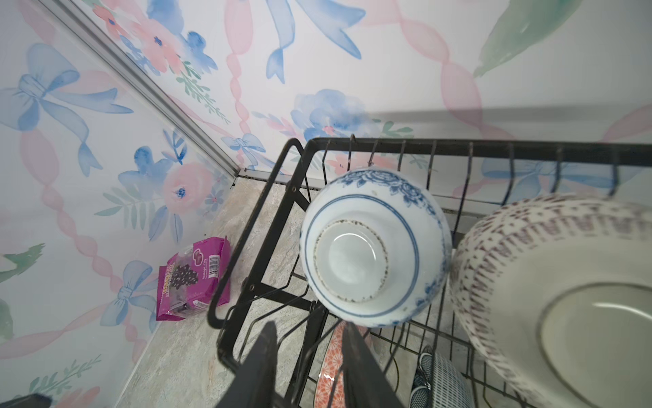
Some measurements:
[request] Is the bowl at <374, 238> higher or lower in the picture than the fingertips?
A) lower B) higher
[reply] B
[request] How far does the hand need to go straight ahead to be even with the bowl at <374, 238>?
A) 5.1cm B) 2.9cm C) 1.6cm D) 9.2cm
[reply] A
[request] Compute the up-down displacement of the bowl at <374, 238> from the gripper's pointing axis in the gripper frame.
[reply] Up by 1.0cm.
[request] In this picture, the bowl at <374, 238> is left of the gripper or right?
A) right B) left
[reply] A
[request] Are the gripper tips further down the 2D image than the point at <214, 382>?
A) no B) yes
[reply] A
